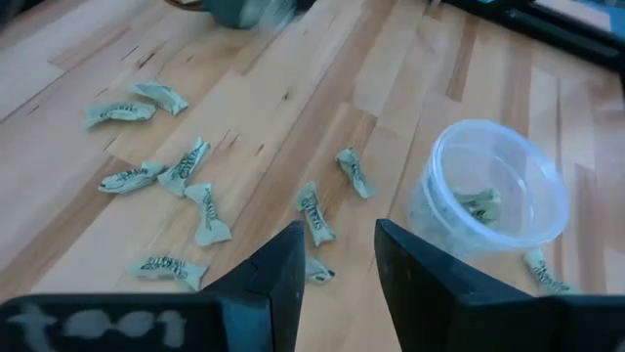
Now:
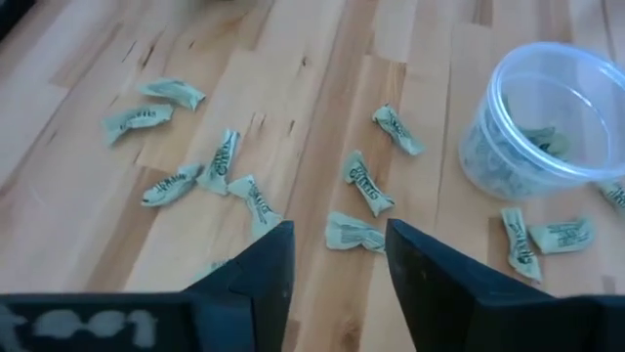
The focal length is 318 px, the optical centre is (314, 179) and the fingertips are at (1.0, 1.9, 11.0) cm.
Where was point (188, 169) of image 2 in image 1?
[153, 166]
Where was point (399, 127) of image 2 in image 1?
[357, 170]
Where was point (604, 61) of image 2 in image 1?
[537, 150]
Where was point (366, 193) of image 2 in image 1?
[312, 222]
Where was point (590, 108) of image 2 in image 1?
[521, 187]
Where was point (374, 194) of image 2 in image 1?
[319, 224]
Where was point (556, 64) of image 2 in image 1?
[494, 142]
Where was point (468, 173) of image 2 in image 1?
[412, 224]
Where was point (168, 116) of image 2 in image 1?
[148, 115]
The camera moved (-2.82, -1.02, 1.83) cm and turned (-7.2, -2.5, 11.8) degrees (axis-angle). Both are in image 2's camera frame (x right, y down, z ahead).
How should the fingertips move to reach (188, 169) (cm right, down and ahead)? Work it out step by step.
Match in image 1: (153, 166)
Lens distortion: small, but there's too little parallax to triangulate reliably
Depth by eye ≈ 25.9 cm
Right of the camera = (x - centre x) · depth / focal length = (188 - 314) · 25.9 / 318 = -10.3 cm
Down from the camera = (y - centre y) · depth / focal length = (169 - 179) · 25.9 / 318 = -0.8 cm
Offset = (right, down, depth) - fingertips = (-10.3, -0.8, 25.9) - (1.0, 1.9, 11.0) = (-11.3, -2.7, 14.9) cm
Between the fingers? no
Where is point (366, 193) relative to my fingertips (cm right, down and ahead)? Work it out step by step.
Match in image 1: (312, 222)
Lens distortion: small
Without the rotation = (312, 222) rotated by (7.2, 2.5, -11.8) degrees = (330, 180)
Parallax in x = 330 - 366 = -36 px
Pixels from centre = 330 - 314 = 16 px
Depth = (focal length · move right - pixels from centre · move ahead) / parallax = (318 · (-2.82) - 16 · 1.83) / (-36) = (-896.76 - 29.28) / (-36) = -926.04 / (-36) = 25.7 cm
Right of the camera = (x - centre x) · depth / focal length = (366 - 314) · 25.7 / 318 = 4.2 cm
Down from the camera = (y - centre y) · depth / focal length = (193 - 179) · 25.7 / 318 = 1.1 cm
Offset = (right, down, depth) - fingertips = (4.2, 1.1, 25.7) - (1.0, 1.9, 11.0) = (3.2, -0.8, 14.7) cm
Between the fingers? no
